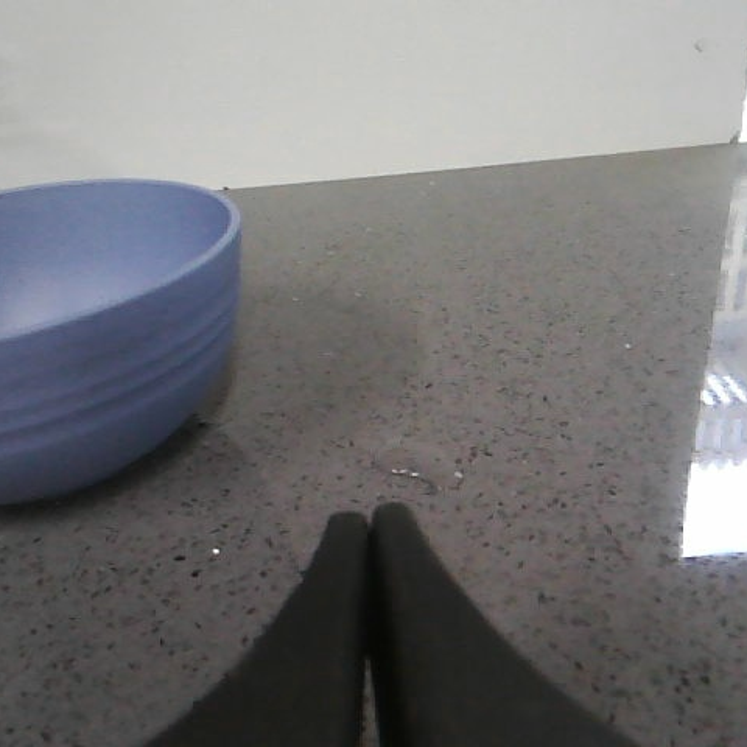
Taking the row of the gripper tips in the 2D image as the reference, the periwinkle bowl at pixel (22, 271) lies above it.
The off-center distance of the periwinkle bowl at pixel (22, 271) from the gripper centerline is 14.2 cm left.
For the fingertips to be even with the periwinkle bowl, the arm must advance 21.2 cm.
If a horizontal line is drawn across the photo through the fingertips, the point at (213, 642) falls below it.
